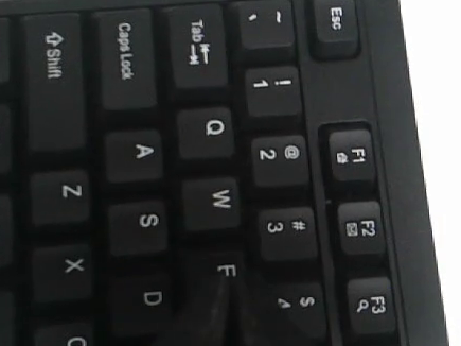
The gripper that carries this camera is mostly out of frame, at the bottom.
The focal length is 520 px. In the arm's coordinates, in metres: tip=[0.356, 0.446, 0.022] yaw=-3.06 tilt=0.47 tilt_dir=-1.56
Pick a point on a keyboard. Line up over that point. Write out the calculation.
Keyboard: at (76, 169)
Going straight down, the gripper lands at: (228, 331)
Error right in the image ≈ -0.040 m
Error up in the image ≈ 0.040 m
Image right, in the arm's axes = (cos(yaw), sin(yaw)) = (cos(-3.06), sin(-3.06)) = (-0.997, -0.082)
Image up, in the arm's axes = (-sin(yaw), cos(yaw)) = (0.082, -0.997)
Move = error right × image right + error up × image up = -0.040 × (-0.997, -0.082) + 0.040 × (0.082, -0.997) = (0.043, -0.037) m
Goal = tip + move = (0.356, 0.446) + (0.043, -0.037) = (0.399, 0.409) m
Distance to move = √(0.043² + (-0.037)²) = 0.057 m
Lined up before moving (within 0.02 m)? 0.057 ≥ 0.02, so no
